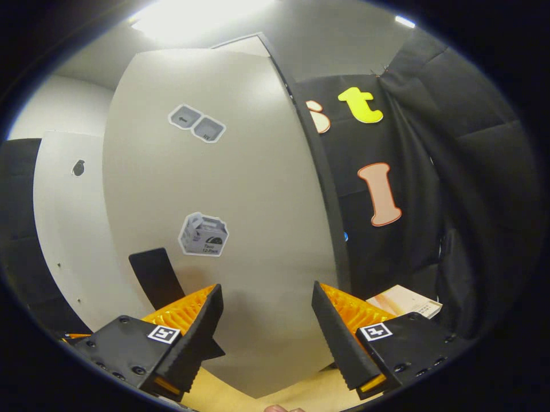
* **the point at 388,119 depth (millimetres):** 673
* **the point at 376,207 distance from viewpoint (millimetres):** 661
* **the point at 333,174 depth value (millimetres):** 686
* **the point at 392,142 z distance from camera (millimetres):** 668
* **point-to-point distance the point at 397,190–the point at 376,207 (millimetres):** 145
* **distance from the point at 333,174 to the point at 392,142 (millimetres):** 372
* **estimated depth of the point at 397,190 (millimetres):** 657
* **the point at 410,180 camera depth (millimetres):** 652
